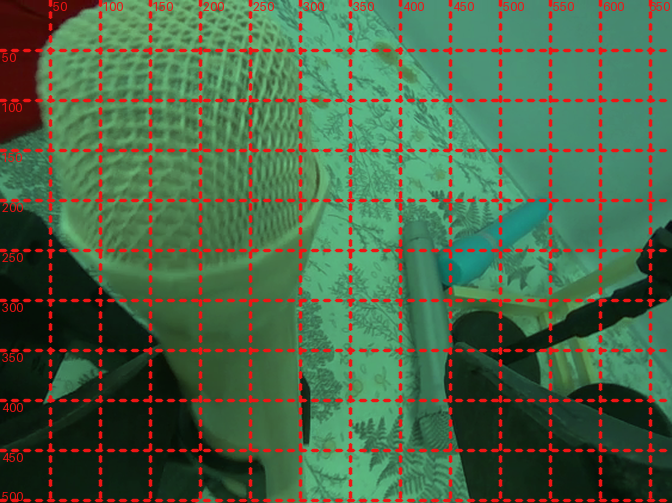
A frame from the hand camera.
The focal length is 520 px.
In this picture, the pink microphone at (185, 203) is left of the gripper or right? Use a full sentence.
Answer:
With respect to the fingers, the pink microphone at (185, 203) is located on the left.
